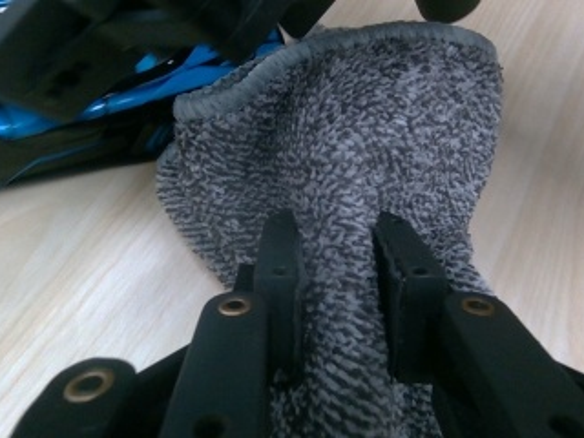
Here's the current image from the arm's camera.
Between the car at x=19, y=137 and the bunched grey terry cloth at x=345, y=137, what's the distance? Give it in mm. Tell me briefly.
roughly 87 mm
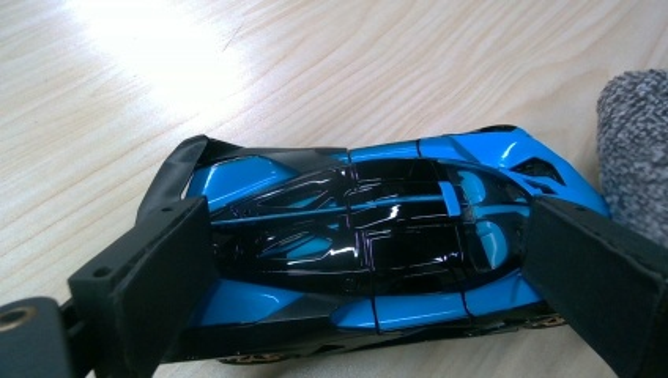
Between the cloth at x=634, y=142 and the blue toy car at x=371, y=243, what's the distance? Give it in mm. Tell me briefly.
roughly 95 mm
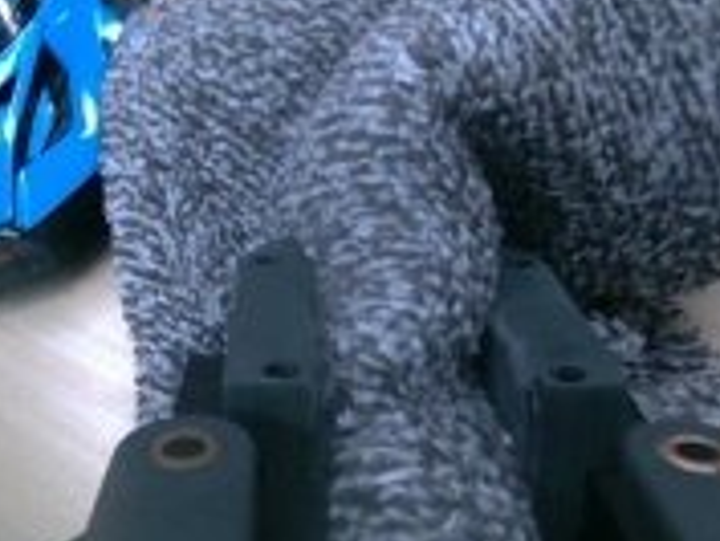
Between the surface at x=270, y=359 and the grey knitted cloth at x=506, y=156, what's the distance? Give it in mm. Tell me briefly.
roughly 35 mm
